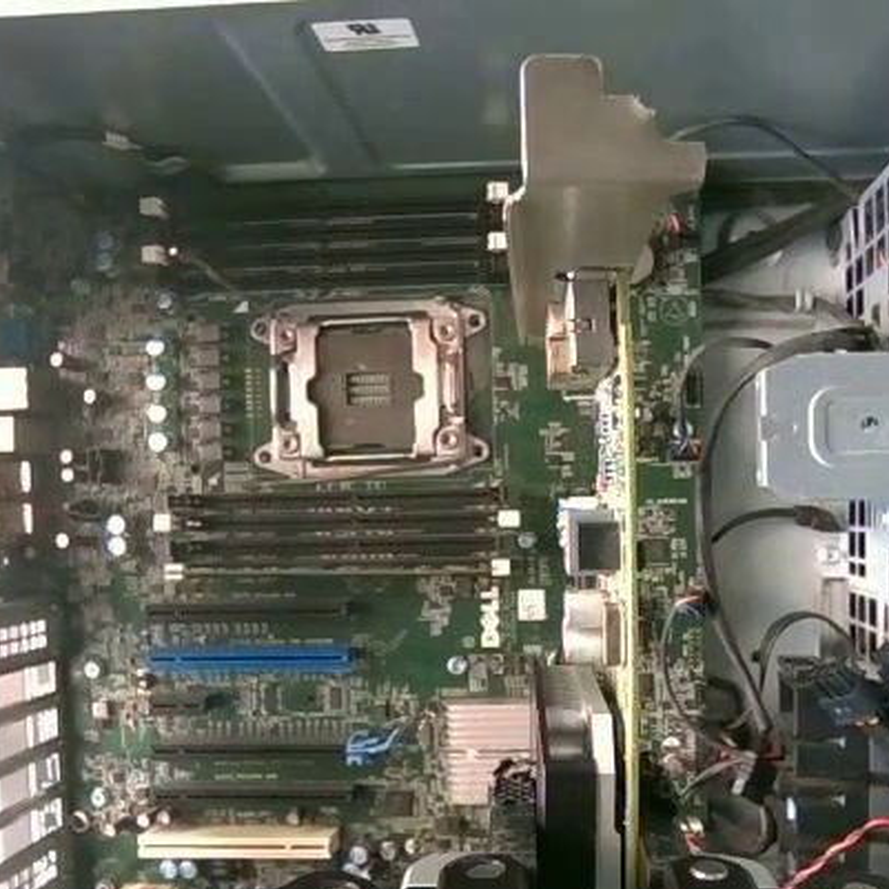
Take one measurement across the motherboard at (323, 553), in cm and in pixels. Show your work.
Real span ≈ 27.9 cm
Opposite edges: (64, 554), (693, 552)
Apparent span = √((693 − 64)² + (554 − 552)²) = 629 px
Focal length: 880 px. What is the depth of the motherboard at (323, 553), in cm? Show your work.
Distance = focal length × real span / apparent span = 880 × 27.9 / 629 = 39.0 cm
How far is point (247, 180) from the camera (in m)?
0.376
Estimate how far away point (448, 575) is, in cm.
37.6
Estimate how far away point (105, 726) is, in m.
0.390
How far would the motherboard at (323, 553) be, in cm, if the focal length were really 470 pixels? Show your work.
Distance = focal length × real span / apparent span = 470 × 27.9 / 629 = 20.8 cm
